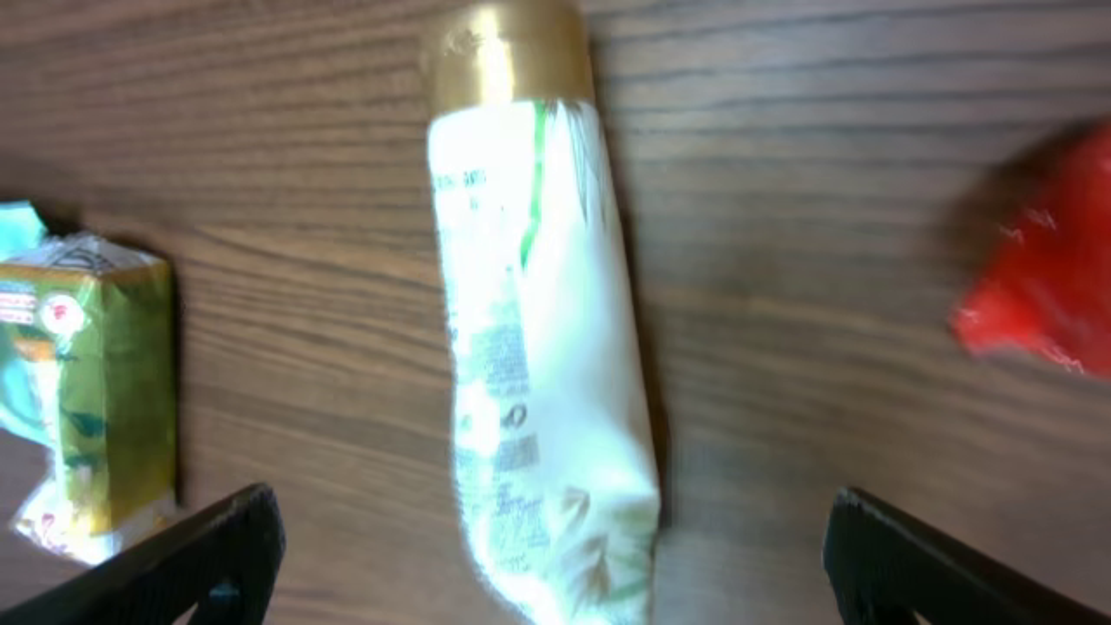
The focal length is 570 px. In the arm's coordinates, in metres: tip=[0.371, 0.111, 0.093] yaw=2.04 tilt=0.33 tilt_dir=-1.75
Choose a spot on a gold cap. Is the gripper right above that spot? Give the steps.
Gold cap: at (504, 49)
Going straight down, the gripper lands at: (613, 383)
Error right in the image ≈ -0.029 m
Error up in the image ≈ 0.086 m
Image right, in the arm's axes = (cos(yaw), sin(yaw)) = (cos(2.04), sin(2.04)) = (-0.452, 0.892)
Image up, in the arm's axes = (-sin(yaw), cos(yaw)) = (-0.892, -0.452)
Move = error right * image right + error up * image up = -0.029 * (-0.452, 0.892) + 0.086 * (-0.892, -0.452) = (-0.064, -0.065) m
New position = tip + move = (0.371, 0.111) + (-0.064, -0.065) = (0.307, 0.046) m
Distance to move = sqrt((-0.064)^2 + (-0.065)^2) = 0.091 m
Lined up (within 0.02 m)? 0.091 >= 0.02, so no
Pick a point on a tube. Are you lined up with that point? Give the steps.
Tube: at (558, 486)
Going straight down, the gripper lands at: (613, 383)
Error right in the image ≈ -0.013 m
Error up in the image ≈ -0.028 m
Image right, in the arm's axes = (cos(yaw), sin(yaw)) = (cos(2.04), sin(2.04)) = (-0.452, 0.892)
Image up, in the arm's axes = (-sin(yaw), cos(yaw)) = (-0.892, -0.452)
Move = error right * image right + error up * image up = -0.013 * (-0.452, 0.892) + (-0.028) * (-0.892, -0.452) = (0.031, 0.001) m
New position = tip + move = (0.371, 0.111) + (0.031, 0.001) = (0.402, 0.112) m
Distance to move = sqrt(0.031^2 + 0.001^2) = 0.031 m
Lined up (within 0.02 m)? 0.031 >= 0.02, so no
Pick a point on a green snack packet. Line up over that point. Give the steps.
Green snack packet: at (87, 301)
Going straight down, the gripper lands at: (613, 383)
Error right in the image ≈ -0.199 m
Error up in the image ≈ 0.011 m
Image right, in the arm's axes = (cos(yaw), sin(yaw)) = (cos(2.04), sin(2.04)) = (-0.452, 0.892)
Image up, in the arm's axes = (-sin(yaw), cos(yaw)) = (-0.892, -0.452)
Move = error right * image right + error up * image up = -0.199 * (-0.452, 0.892) + 0.011 * (-0.892, -0.452) = (0.080, -0.182) m
New position = tip + move = (0.371, 0.111) + (0.080, -0.182) = (0.451, -0.071) m
Distance to move = sqrt(0.080^2 + (-0.182)^2) = 0.199 m
Lined up before moving (within 0.02 m)? 0.199 >= 0.02, so no
